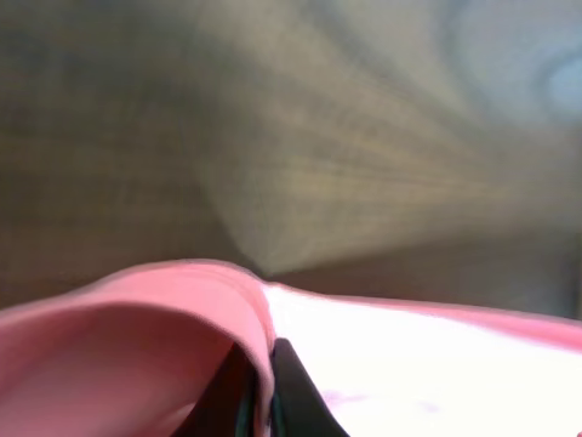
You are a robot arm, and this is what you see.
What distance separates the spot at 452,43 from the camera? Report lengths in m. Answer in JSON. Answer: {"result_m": 0.154}
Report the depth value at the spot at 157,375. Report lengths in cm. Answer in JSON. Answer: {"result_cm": 8.3}
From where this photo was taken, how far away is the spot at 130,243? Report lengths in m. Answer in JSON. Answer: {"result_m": 0.077}
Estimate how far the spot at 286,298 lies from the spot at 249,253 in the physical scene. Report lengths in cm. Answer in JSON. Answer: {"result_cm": 1.8}
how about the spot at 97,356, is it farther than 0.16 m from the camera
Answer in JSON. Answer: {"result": false}
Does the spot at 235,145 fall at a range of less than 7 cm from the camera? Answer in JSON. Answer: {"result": false}
